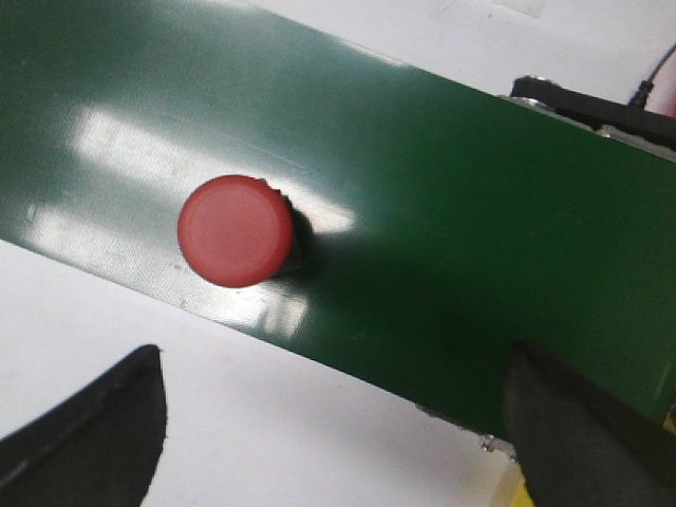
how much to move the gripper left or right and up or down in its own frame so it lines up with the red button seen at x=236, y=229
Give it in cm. To line the gripper up with the red button seen at x=236, y=229 in its own frame, it should move 3.0 cm left and 2.4 cm up.
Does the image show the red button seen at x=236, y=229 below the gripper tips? No.
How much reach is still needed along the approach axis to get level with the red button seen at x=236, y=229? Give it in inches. For the fingertips to be even with the red button seen at x=236, y=229, the arm must advance 1.4 in.
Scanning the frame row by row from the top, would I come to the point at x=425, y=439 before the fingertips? No.
